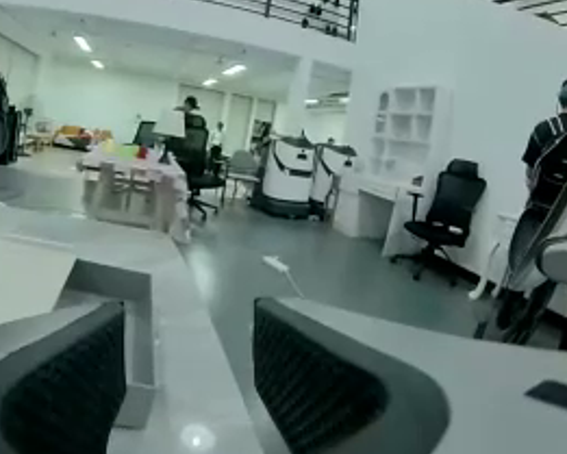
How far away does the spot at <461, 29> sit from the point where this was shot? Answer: 3.205 metres
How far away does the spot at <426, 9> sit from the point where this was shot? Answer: 3.529 metres
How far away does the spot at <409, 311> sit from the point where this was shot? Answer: 2.420 metres
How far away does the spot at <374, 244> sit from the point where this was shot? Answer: 3.952 metres
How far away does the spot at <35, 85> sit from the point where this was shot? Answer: 5.137 metres
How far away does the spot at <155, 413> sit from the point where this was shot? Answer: 0.307 metres
